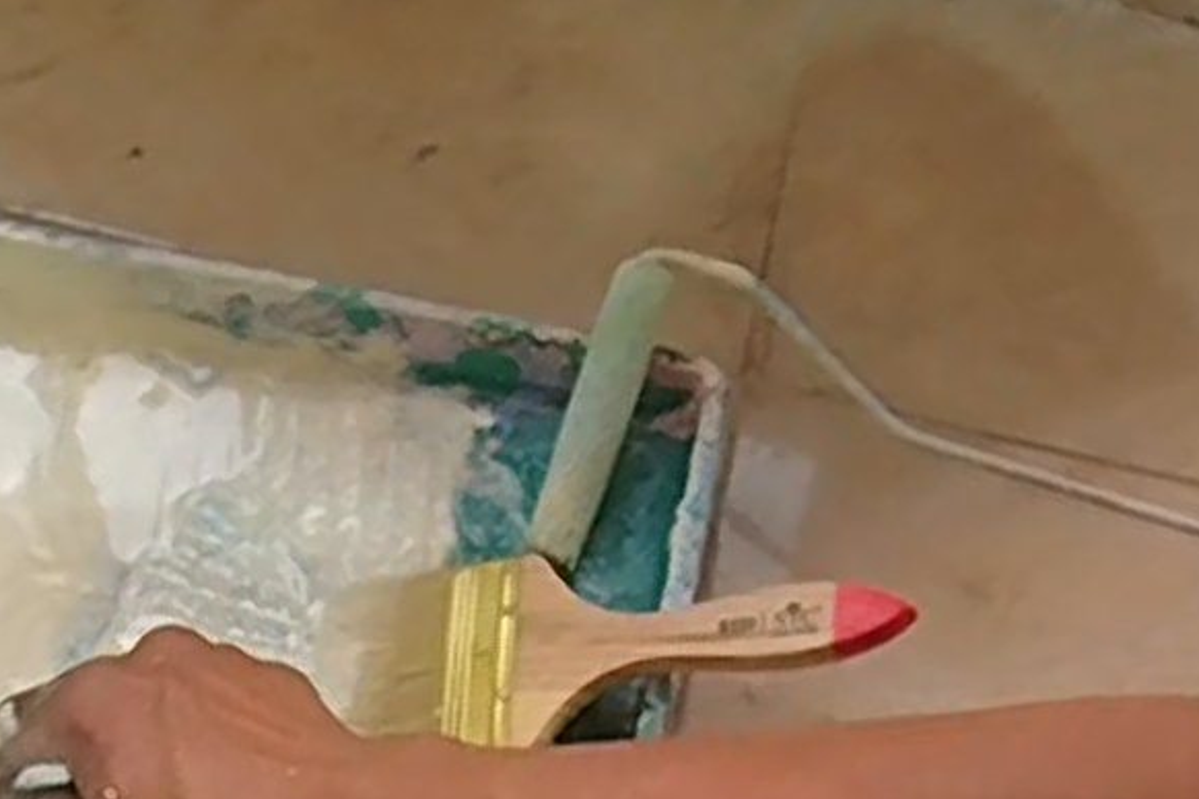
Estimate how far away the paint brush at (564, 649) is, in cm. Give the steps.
Edges: (326, 634), (902, 634)
Physical span parallel to the image plane: about 17.5 cm
Span in the image = 902 - 326 = 576 px
Focal length: about 1480 px
Distance from the camera = focal length * physical span / span in the image = 1480 * 17.5 / 576 = 45.0 cm
